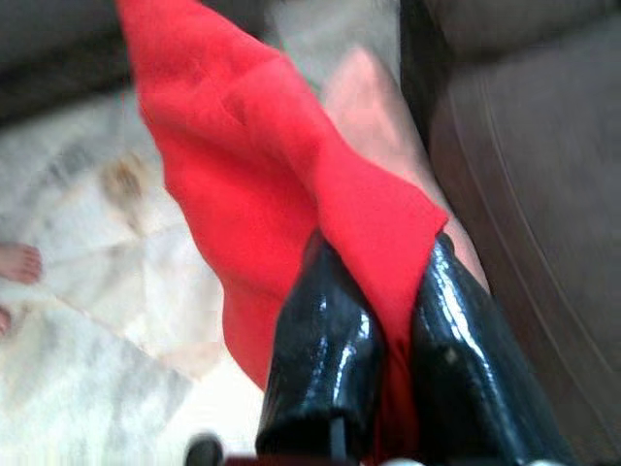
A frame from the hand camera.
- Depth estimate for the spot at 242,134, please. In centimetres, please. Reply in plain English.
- From the viewpoint of this photo, the spot at 242,134 is 11.2 centimetres away.
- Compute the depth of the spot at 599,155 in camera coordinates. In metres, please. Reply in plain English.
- Relative to the camera, the spot at 599,155 sits at a depth of 0.319 metres.
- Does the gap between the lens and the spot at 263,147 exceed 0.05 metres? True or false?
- True.
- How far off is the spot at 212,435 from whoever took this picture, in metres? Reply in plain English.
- Relative to the camera, the spot at 212,435 sits at a depth of 0.680 metres.
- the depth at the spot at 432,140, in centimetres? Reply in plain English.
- The distance between the lens and the spot at 432,140 is 43.1 centimetres.
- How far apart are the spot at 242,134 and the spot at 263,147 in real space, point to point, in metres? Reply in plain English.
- The estimated distance from the spot at 263,147 to the spot at 242,134 is 0.013 metres.
